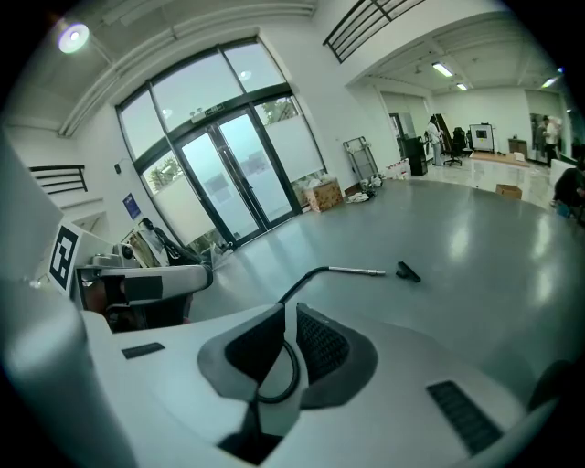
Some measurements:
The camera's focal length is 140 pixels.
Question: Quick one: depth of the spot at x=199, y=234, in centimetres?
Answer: The spot at x=199, y=234 sits about 251.3 cm away.

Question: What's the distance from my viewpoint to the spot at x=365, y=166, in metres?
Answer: It's about 2.604 m away.

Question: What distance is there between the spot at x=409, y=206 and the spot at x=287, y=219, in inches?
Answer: approx 87.1 in

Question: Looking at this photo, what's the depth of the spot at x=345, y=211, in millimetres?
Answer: The spot at x=345, y=211 sits about 2202 mm away.

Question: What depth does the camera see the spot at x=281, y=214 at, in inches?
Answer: Its depth is about 112.9 in.

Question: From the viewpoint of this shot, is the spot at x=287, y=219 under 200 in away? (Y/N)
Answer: Y

